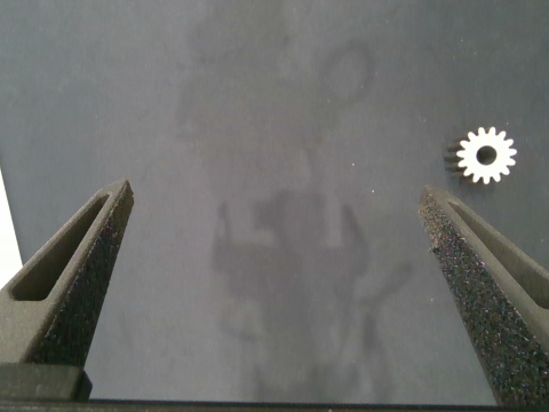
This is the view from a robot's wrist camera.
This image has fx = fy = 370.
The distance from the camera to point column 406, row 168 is 0.322m.
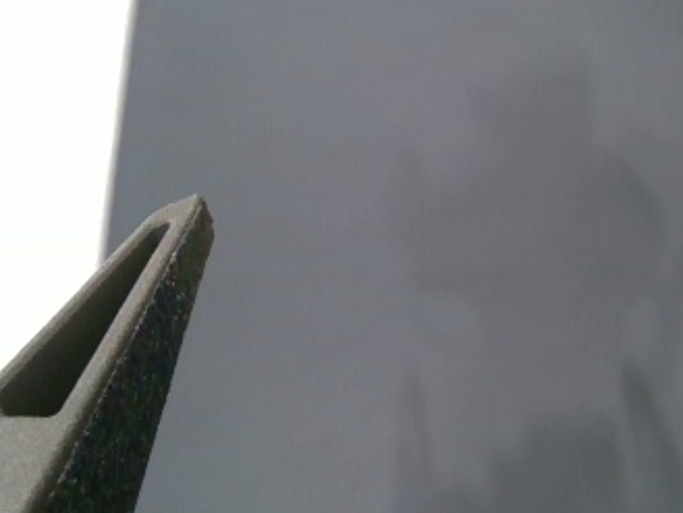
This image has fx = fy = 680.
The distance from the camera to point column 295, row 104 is 0.375m.
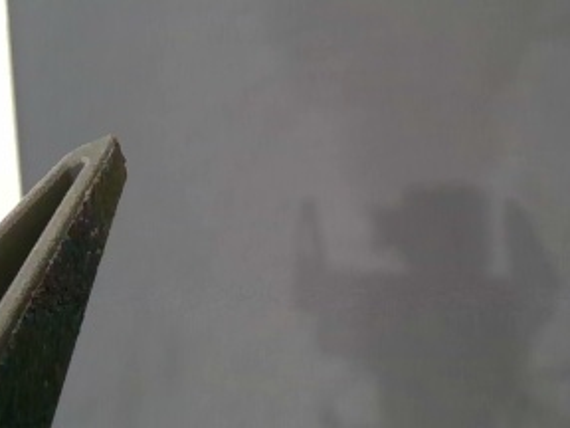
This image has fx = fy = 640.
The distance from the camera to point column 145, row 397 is 0.380m.
